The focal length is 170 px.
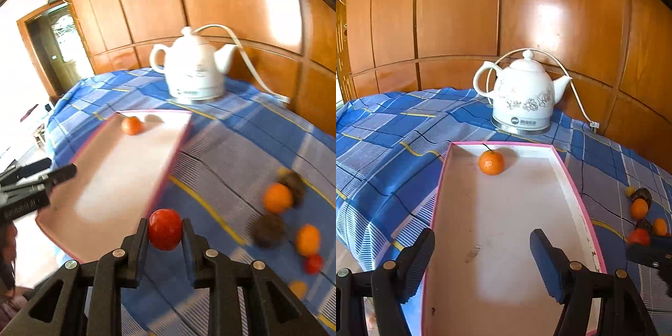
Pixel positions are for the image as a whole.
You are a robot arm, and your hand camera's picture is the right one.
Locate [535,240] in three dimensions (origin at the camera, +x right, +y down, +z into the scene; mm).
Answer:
(21, 46, 102)

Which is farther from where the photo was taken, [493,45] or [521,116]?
[493,45]

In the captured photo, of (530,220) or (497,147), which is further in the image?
(497,147)

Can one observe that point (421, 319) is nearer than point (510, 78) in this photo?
Yes

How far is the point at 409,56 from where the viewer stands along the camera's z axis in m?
0.561

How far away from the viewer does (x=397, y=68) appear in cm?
61.5

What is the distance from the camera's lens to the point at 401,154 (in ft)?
0.911

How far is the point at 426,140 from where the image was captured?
0.333 metres

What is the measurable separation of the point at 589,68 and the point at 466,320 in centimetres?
61.1

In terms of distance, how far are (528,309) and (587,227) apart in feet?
0.394

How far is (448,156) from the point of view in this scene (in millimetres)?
260

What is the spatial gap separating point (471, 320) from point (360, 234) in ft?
0.595

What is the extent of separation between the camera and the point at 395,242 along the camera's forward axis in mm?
163

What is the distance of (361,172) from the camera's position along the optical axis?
246 millimetres

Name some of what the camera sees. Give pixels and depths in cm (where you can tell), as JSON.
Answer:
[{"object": "white ceramic kettle", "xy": [522, 97], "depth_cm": 34.0}, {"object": "wooden wall panels", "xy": [456, 33]}, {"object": "pink-rimmed white tray", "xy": [580, 197]}, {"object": "cord", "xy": [575, 89]}]

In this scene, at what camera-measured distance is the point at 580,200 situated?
0.213m

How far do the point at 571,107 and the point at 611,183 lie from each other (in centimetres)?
30.0

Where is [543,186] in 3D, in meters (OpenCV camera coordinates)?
(0.063, 0.028, 0.265)
